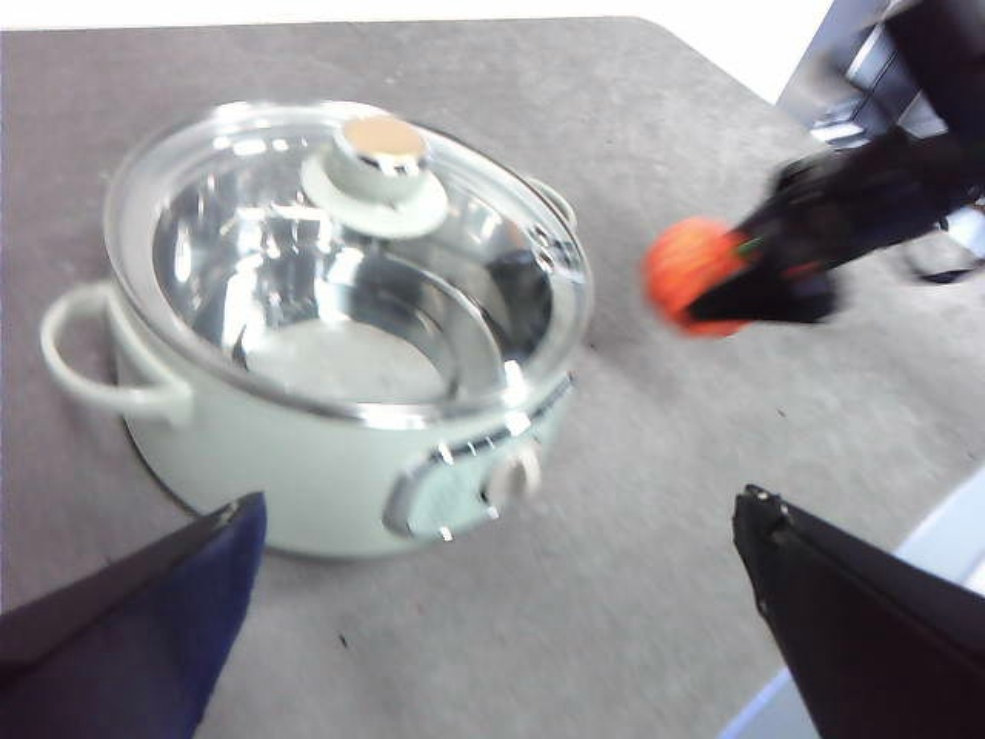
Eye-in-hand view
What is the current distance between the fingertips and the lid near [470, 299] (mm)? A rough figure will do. About 343 mm.
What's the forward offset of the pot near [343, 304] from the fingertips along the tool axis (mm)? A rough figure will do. About 354 mm.
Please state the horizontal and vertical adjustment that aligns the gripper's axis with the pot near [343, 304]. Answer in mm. Left: 111 mm, then down: 54 mm.
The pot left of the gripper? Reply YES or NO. YES.
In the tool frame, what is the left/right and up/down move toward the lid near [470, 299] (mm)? Left: 23 mm, then down: 47 mm.
